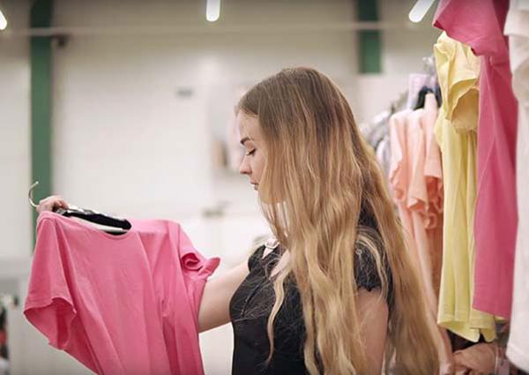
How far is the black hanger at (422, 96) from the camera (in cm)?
208.8
